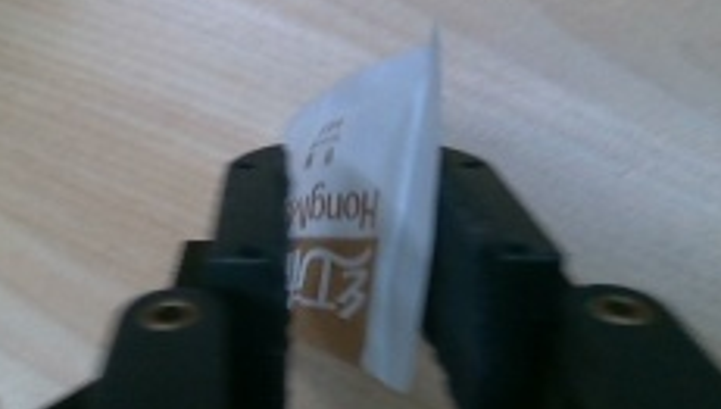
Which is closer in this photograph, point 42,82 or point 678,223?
point 678,223

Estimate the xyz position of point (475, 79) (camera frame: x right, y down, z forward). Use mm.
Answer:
(26, -29, 157)

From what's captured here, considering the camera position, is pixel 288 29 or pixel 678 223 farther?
pixel 288 29

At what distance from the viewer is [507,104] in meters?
0.15

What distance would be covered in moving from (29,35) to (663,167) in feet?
0.52

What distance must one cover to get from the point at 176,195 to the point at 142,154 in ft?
0.05

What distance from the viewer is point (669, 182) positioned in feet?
0.48

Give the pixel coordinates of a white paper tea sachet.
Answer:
[369, 223]

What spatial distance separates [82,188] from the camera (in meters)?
0.16

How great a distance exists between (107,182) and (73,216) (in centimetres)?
1.2

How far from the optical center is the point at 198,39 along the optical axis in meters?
0.17

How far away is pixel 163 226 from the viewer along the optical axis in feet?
0.51

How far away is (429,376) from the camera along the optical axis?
141 mm

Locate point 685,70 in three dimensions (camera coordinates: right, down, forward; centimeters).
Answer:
(7.0, -2.9, 15.2)

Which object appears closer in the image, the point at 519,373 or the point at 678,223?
the point at 519,373

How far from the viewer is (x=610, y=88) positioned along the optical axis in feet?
0.50

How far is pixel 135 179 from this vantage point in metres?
0.16

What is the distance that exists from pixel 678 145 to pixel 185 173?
0.356 feet
